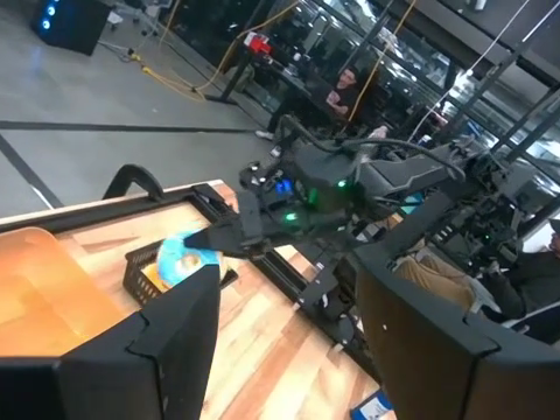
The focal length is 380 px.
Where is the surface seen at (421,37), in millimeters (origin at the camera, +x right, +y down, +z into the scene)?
(1410, -1719, 3852)

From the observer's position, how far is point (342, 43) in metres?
4.049

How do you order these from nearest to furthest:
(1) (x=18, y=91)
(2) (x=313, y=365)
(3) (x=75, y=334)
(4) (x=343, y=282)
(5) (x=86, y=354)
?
(5) (x=86, y=354) → (3) (x=75, y=334) → (2) (x=313, y=365) → (4) (x=343, y=282) → (1) (x=18, y=91)

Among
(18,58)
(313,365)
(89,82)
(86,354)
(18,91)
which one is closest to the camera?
(86,354)

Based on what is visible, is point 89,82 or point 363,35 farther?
point 363,35

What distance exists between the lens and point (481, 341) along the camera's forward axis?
0.064 meters

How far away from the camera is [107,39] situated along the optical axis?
12.476ft

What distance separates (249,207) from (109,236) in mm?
277

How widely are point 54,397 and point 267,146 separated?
442.5 cm

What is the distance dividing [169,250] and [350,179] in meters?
0.250

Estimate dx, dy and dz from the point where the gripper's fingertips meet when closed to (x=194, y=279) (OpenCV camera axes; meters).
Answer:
(-0.025, -0.003, -0.019)

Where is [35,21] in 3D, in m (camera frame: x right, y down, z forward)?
(-1.963, -1.514, 2.911)

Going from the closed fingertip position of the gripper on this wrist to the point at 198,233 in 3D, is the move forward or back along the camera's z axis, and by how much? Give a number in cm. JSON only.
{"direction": "forward", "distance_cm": 36.4}

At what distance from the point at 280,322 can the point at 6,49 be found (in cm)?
295.7

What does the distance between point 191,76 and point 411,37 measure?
2480 mm

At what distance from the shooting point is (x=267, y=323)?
64.0 cm

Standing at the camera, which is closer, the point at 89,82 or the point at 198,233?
the point at 198,233

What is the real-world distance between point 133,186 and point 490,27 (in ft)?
13.453

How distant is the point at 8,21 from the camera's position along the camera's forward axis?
2852 mm

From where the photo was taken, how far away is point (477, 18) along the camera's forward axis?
3702 mm

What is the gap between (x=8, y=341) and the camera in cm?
36.1

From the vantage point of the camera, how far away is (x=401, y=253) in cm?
65.8

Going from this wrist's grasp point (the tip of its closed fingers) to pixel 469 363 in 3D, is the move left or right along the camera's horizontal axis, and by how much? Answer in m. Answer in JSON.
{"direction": "right", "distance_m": 0.026}

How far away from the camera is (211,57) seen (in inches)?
179.67

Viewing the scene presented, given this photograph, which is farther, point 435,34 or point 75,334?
point 435,34

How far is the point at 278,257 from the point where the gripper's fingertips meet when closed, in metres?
0.699

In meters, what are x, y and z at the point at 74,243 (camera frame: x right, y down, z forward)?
(-0.289, 0.047, 0.512)
